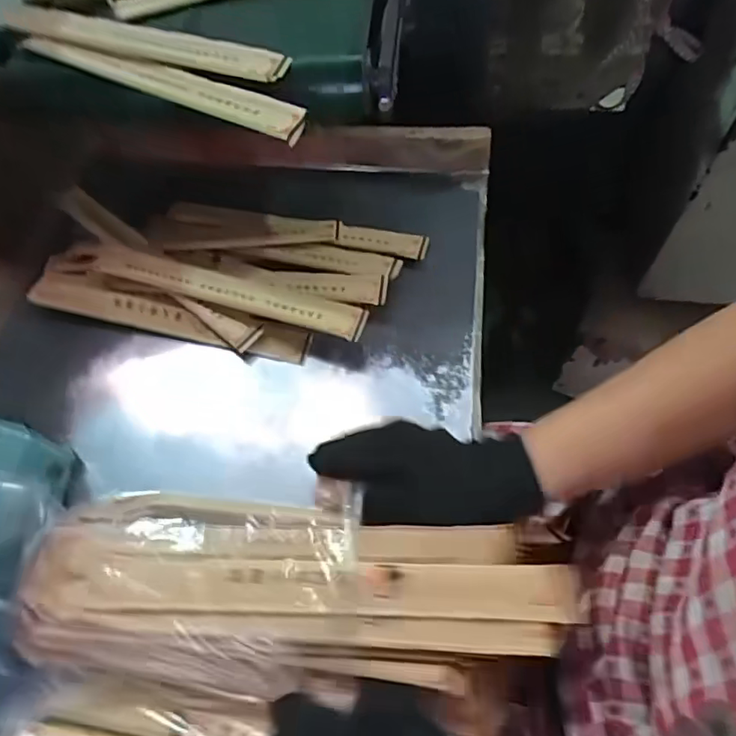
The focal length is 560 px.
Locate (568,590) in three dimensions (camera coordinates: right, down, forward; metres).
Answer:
(0.109, 0.121, 0.311)

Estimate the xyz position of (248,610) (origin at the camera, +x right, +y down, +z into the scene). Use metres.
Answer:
(-0.065, 0.133, 0.305)

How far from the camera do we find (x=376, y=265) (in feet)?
1.654

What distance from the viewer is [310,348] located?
49.1 cm

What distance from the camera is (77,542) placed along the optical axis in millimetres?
327

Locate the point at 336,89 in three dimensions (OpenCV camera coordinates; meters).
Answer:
(-0.024, -0.213, 0.423)

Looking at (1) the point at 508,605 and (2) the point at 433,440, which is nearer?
(1) the point at 508,605

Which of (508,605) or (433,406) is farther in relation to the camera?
(433,406)

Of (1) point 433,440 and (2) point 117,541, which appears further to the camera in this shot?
(1) point 433,440

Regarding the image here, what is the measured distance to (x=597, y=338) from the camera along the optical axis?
0.849m

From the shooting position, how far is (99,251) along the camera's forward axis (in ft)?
1.720

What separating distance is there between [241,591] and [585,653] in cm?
20.1

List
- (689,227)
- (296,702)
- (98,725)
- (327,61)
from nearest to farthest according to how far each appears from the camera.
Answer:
(296,702) → (98,725) → (327,61) → (689,227)

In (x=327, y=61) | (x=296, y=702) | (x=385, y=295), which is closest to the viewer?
(x=296, y=702)

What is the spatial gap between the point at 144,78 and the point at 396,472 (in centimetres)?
35.1

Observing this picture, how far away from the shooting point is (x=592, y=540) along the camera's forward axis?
374 mm

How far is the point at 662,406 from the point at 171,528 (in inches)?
11.48

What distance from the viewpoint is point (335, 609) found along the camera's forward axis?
0.305 metres

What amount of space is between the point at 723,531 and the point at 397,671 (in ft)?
0.575

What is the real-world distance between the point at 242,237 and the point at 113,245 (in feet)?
0.400

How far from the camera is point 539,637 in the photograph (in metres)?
0.298

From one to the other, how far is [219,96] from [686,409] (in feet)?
1.222

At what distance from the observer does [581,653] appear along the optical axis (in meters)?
0.331
